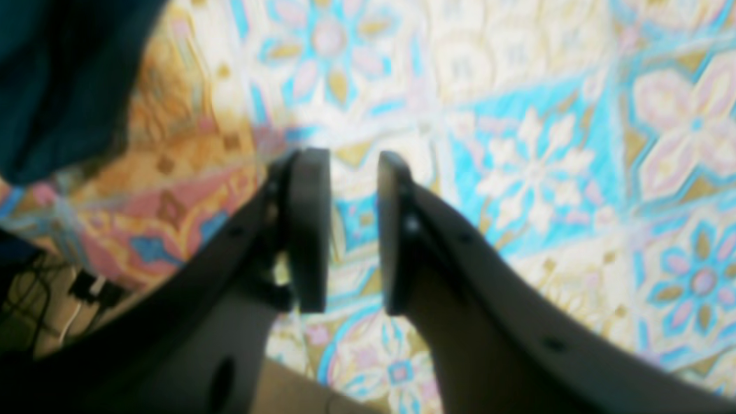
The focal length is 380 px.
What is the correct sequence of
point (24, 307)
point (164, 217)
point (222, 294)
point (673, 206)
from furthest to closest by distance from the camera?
1. point (24, 307)
2. point (673, 206)
3. point (164, 217)
4. point (222, 294)

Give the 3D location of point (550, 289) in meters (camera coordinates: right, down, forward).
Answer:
(0.099, 0.045, 0.216)

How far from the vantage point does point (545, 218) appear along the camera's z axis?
20.9cm

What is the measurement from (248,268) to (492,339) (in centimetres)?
4.7

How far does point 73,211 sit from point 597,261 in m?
0.269

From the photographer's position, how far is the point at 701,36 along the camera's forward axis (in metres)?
0.206

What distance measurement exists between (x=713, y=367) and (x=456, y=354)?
25.8cm

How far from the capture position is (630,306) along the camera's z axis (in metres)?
0.225

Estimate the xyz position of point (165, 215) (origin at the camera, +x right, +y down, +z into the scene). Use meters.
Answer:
(-0.098, 0.004, 0.179)

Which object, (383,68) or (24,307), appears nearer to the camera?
(383,68)

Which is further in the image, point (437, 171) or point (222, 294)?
point (437, 171)

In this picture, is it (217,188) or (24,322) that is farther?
(24,322)

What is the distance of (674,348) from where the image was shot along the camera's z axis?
0.235 m

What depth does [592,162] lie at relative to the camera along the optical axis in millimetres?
208

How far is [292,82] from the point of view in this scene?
0.179 meters

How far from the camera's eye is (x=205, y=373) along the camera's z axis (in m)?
0.062

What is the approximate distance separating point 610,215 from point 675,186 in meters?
0.040

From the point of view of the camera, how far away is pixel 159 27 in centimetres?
16.7

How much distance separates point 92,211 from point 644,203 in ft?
0.929

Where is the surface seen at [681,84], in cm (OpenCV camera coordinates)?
(16.5, -6.4, 20.9)

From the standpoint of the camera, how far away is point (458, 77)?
19.1cm

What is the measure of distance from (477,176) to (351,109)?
0.073 meters

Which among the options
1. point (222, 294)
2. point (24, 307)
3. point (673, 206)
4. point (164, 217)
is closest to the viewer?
point (222, 294)
